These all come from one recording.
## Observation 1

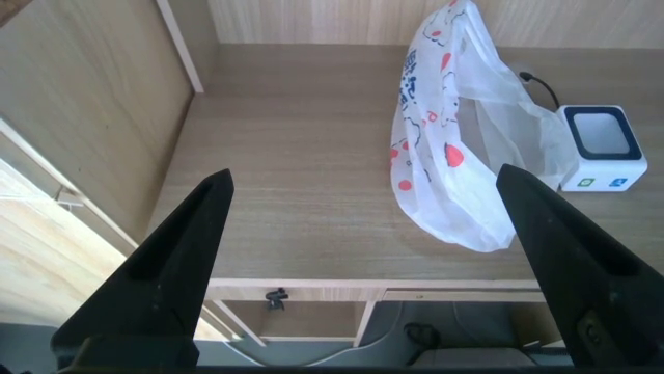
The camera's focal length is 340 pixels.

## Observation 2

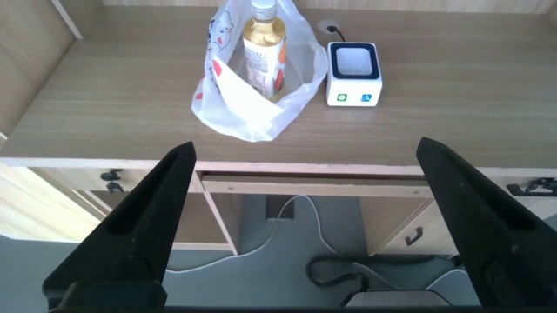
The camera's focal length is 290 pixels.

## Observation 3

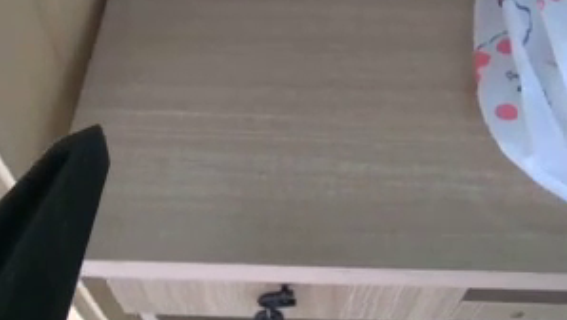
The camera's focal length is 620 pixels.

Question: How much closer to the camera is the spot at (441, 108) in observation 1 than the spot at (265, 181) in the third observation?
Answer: 6.8 centimeters

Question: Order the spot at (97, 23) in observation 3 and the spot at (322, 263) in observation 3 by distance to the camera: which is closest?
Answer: The spot at (322, 263) in observation 3

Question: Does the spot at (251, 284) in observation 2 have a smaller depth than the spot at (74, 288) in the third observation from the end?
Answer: No

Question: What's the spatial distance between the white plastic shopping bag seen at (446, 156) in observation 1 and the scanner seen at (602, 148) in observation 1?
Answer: 24.3 centimeters

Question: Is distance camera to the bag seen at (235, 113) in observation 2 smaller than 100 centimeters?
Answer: Yes

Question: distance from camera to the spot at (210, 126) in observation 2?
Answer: 47.2 centimeters

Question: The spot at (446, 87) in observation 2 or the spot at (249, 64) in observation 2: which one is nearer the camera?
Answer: The spot at (249, 64) in observation 2

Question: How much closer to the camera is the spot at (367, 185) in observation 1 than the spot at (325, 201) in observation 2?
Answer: 74.1 centimeters

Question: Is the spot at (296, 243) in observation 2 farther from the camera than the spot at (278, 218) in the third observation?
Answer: Yes

